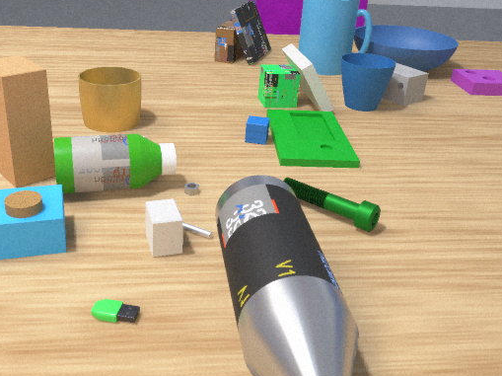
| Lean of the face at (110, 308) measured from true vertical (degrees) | 89 |
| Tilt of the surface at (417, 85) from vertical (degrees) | 0 |
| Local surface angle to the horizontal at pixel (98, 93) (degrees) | 89 |
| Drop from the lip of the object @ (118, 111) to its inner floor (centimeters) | 5.2 |
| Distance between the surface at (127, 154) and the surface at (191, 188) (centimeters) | 7.2 |
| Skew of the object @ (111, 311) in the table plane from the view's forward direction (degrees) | 85 |
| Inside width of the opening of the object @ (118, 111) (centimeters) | 6.8 |
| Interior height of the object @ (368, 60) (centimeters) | 6.0 |
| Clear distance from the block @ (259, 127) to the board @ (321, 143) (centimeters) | 0.5 |
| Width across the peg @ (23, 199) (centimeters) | 2.7 |
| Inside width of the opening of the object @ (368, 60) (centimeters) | 7.0 |
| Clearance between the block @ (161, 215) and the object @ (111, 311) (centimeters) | 6.1 |
